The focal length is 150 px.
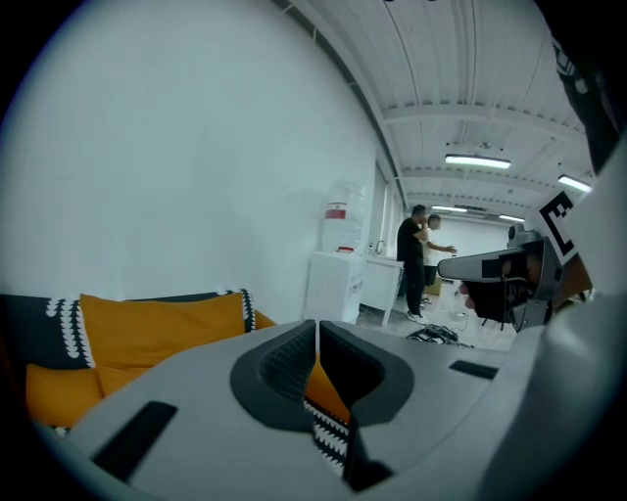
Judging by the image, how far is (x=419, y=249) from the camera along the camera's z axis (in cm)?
169.4

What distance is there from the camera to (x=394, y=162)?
98.86 inches

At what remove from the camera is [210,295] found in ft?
1.669

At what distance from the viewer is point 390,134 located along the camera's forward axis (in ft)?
6.337

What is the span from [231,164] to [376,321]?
204.2 centimetres

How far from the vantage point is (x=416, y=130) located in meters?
1.660

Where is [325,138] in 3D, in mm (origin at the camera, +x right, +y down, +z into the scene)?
(94, -819, 955)

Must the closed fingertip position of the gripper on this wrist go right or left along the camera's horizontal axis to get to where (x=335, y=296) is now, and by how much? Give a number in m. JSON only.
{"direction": "right", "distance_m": 0.122}

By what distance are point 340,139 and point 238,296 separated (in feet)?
4.524

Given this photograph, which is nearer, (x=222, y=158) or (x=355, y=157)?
(x=222, y=158)

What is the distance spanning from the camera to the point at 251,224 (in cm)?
63.6

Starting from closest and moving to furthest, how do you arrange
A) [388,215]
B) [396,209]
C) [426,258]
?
1. [426,258]
2. [388,215]
3. [396,209]

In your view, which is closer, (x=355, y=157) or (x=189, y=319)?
(x=189, y=319)

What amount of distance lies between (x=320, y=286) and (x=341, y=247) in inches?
10.69

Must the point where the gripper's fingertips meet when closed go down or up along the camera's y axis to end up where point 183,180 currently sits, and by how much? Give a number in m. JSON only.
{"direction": "up", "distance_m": 0.287}

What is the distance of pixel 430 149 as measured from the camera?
6.461 ft

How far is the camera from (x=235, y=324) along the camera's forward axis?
0.436 metres

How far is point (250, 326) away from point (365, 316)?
1.644 metres

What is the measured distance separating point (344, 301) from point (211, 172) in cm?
88.2

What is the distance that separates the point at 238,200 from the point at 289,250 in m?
0.388

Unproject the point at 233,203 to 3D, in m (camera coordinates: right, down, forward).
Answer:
(-0.328, -0.185, 0.555)

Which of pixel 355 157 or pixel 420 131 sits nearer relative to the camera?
pixel 355 157

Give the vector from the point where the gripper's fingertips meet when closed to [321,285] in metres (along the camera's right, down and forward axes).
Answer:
(0.045, 0.177, 0.775)

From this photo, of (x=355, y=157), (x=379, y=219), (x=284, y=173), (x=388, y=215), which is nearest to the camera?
(x=284, y=173)

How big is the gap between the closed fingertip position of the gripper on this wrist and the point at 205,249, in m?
0.570

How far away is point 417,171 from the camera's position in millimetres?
2749

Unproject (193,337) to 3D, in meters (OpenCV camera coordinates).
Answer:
(-0.340, 0.255, 0.313)
